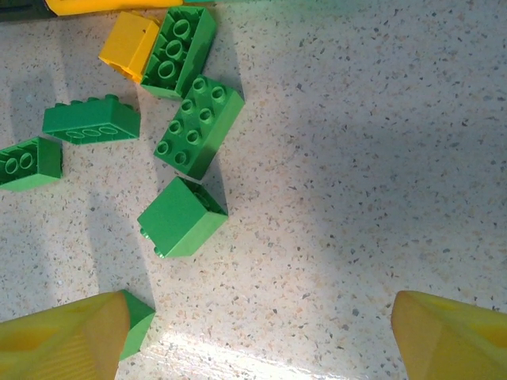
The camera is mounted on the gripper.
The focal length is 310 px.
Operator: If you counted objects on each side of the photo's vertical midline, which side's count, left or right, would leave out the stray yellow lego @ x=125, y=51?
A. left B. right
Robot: B
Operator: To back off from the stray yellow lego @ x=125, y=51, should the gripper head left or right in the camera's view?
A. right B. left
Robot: A
